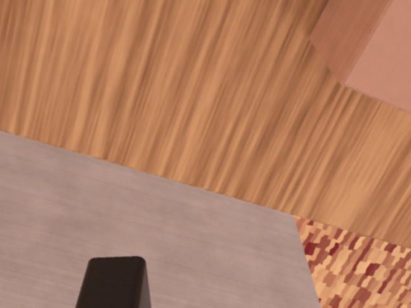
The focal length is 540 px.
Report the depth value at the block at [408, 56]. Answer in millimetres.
149 millimeters.
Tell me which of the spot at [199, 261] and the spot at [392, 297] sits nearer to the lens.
The spot at [199, 261].
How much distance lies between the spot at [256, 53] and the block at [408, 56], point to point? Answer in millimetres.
61 millimeters.
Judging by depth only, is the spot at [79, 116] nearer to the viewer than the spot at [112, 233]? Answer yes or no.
Yes.
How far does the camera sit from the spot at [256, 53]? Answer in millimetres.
197 millimeters.
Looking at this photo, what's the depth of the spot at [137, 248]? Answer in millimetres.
717 millimeters.
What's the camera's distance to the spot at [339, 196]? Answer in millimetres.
227 millimeters.
